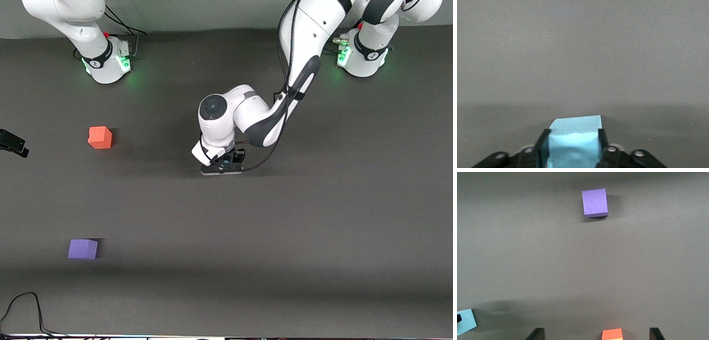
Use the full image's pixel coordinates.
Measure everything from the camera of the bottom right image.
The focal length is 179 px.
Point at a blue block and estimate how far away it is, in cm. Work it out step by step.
Location: (465, 322)
Edge pixels: (462, 310), (467, 331)
Size in pixels = sqrt((467 - 462)^2 + (331 - 310)^2) = 22 px
Physical size: about 6.6 cm
Depth = focal length * physical size / size in pixels = 179 * 6.6 / 22 = 53.7 cm
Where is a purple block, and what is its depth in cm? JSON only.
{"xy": [595, 203], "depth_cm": 45.4}
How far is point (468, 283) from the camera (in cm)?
56.7
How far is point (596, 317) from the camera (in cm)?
56.4
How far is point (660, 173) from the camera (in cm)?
48.9
